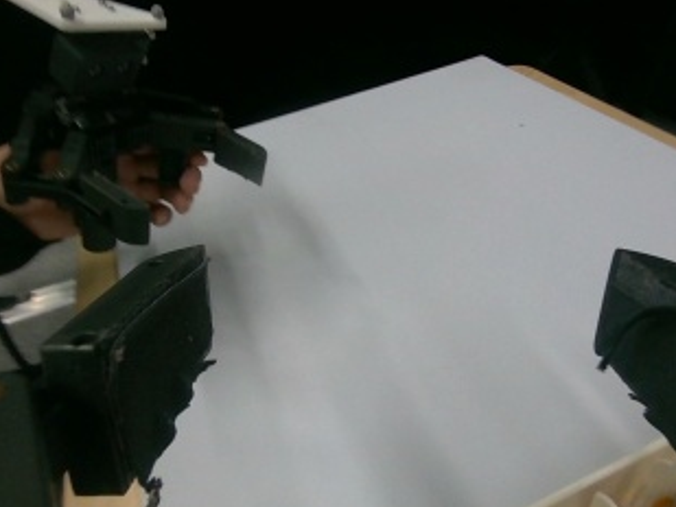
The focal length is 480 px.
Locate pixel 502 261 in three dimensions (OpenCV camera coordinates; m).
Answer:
(0.123, 0.006, 0.353)

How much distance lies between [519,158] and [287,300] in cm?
26.2

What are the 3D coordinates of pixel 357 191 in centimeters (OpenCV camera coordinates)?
(1.9, -5.8, 44.5)

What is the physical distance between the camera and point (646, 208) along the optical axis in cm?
37.2

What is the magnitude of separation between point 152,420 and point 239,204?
15.60 inches

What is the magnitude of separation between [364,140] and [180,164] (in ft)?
0.783

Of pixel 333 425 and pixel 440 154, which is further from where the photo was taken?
pixel 440 154

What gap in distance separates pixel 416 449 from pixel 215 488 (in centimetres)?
11.2

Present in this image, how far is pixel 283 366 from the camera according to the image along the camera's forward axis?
313mm

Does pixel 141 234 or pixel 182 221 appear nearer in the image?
pixel 141 234

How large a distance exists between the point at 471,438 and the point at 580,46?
1.417 meters

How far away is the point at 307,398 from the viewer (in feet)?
0.959

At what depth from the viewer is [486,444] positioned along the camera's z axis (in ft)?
0.836

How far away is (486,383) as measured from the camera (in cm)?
28.1

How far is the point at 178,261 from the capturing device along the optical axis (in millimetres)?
83

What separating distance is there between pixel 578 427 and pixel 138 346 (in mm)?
258

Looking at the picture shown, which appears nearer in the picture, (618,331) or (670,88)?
(618,331)

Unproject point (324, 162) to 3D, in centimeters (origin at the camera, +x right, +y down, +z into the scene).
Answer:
(-1.3, -9.3, 48.9)

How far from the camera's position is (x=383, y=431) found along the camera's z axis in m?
0.269

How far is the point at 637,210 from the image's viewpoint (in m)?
0.372

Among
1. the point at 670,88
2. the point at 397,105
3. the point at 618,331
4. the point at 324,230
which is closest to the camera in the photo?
the point at 618,331

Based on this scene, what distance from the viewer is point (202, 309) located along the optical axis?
8.6cm

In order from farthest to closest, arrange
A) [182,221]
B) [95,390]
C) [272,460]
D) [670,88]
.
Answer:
[670,88] > [182,221] > [272,460] > [95,390]
